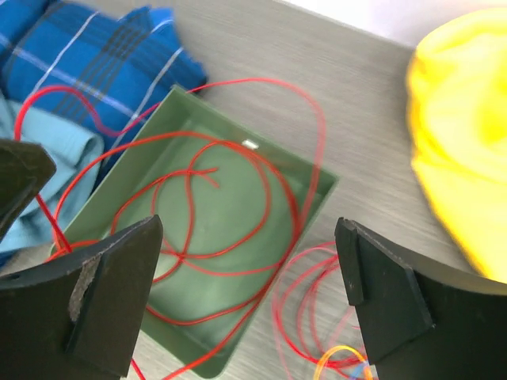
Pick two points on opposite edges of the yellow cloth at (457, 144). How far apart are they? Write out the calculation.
Physical size ≈ 20.0 cm
Edges: (457, 19), (457, 241)
Size in pixels = 241 - 19 = 222 px
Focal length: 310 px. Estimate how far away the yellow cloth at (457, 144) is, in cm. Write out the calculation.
Distance = focal length × physical size / size in pixels = 310 × 20.0 / 222 = 27.9 cm
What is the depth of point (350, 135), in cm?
34.8
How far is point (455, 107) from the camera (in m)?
0.274
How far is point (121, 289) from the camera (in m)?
0.106
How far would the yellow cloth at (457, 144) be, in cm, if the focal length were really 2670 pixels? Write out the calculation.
Distance = focal length × physical size / size in pixels = 2670 × 20.0 / 222 = 240.5 cm
